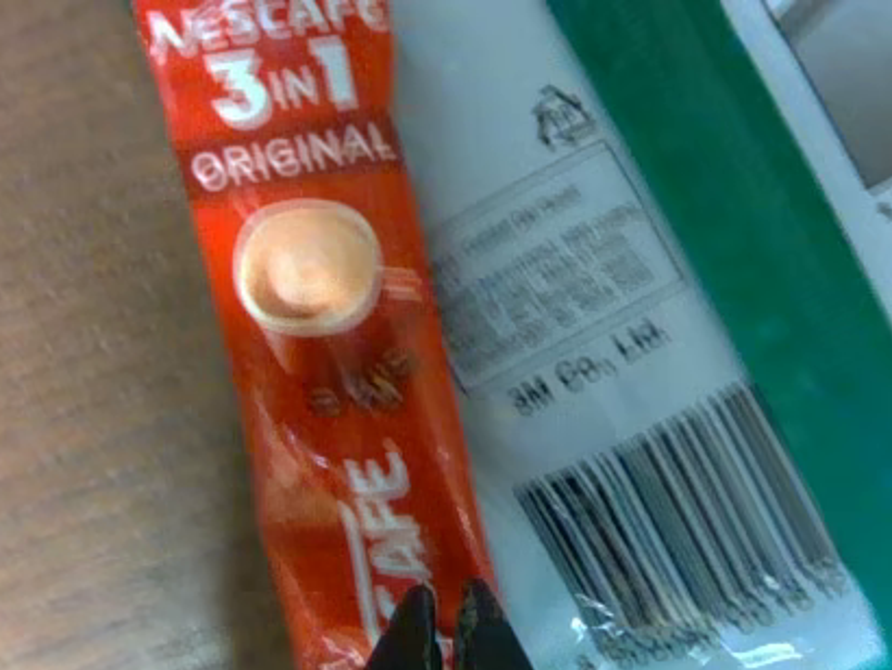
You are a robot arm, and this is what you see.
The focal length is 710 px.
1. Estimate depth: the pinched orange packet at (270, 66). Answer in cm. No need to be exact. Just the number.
9
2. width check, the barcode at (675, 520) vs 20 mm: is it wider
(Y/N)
Y
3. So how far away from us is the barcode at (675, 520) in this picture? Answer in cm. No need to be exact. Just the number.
9
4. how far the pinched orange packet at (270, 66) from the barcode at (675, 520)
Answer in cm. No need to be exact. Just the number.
8
